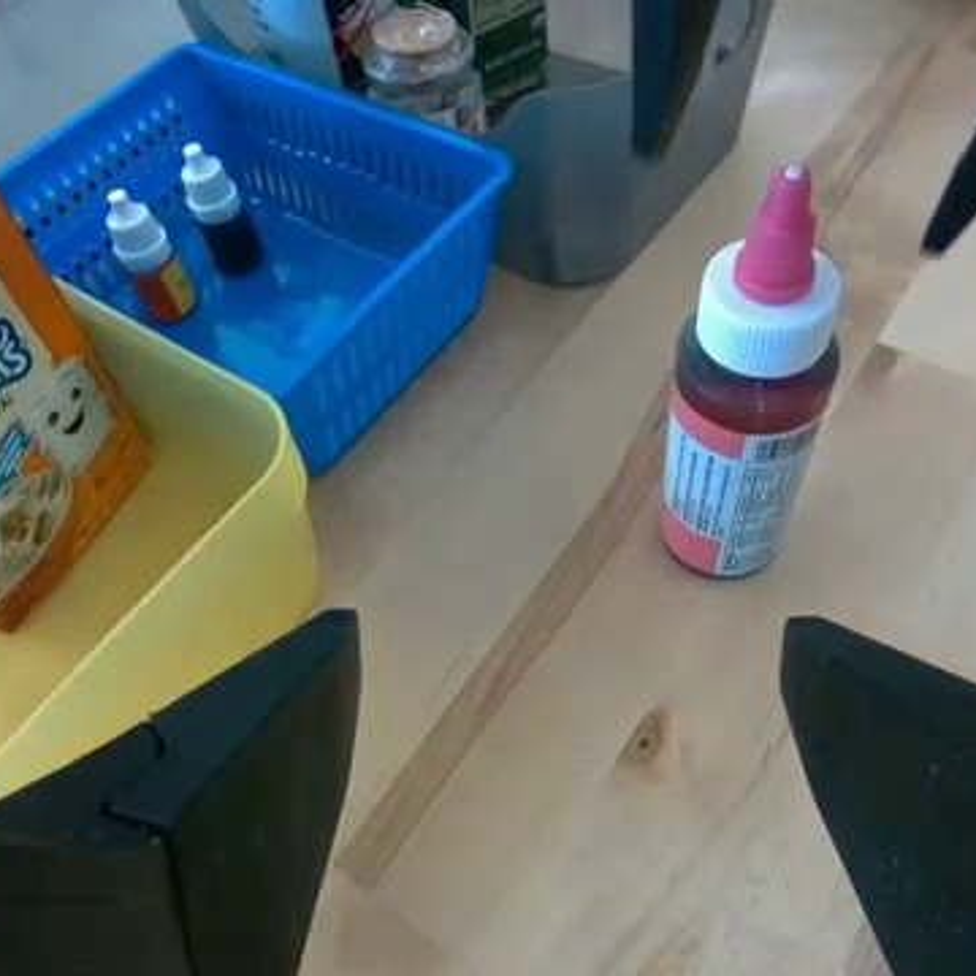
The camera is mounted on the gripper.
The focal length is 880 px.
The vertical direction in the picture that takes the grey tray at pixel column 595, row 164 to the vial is down.
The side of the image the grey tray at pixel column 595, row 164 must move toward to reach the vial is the right.
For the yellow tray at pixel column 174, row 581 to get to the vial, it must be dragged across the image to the right.
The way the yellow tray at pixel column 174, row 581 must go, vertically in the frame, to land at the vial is up.
